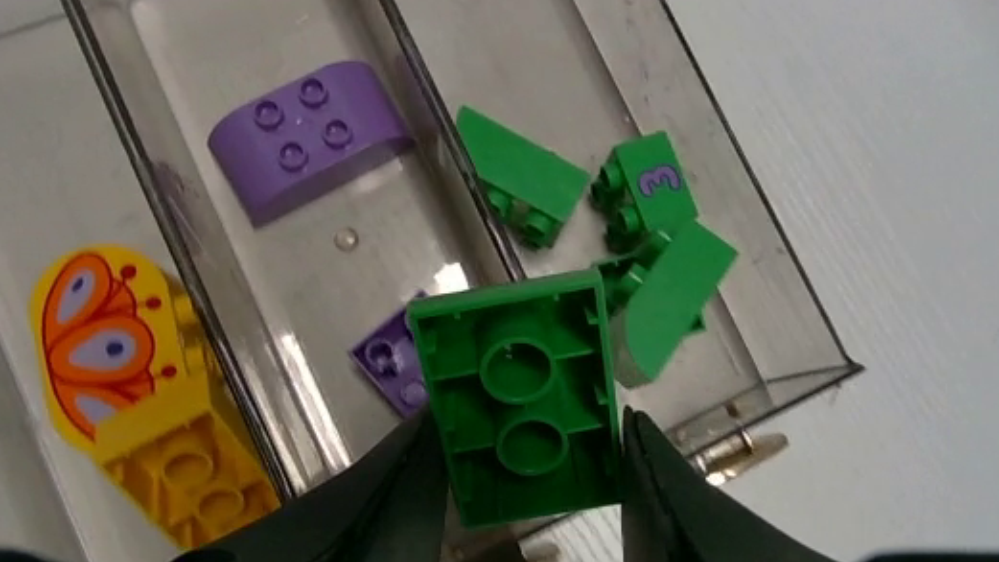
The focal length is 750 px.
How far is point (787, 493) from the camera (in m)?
0.276
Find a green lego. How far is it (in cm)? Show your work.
Position in the image: (514, 355)
Endpoints: (435, 416), (612, 384)
Apparent size = √((612 − 435)² + (416 − 384)²) = 180 px
Actual size ≈ 3.1 cm
Depth = focal length × actual size ÷ apparent size = 750 × 3.1 ÷ 180 = 12.9 cm
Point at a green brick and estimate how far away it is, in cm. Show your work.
Position in the image: (641, 192)
Endpoints: (621, 144), (654, 230)
Apparent size = √((654 − 621)² + (230 − 144)²) = 92 px
Actual size ≈ 3.1 cm
Depth = focal length × actual size ÷ apparent size = 750 × 3.1 ÷ 92 = 25.3 cm
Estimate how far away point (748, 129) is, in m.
0.294
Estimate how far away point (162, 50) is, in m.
0.264
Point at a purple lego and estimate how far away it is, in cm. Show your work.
Position in the image: (330, 125)
Endpoints: (227, 178), (388, 97)
Apparent size = √((388 − 227)² + (178 − 97)²) = 180 px
Actual size ≈ 6.0 cm
Depth = focal length × actual size ÷ apparent size = 750 × 6.0 ÷ 180 = 25.0 cm
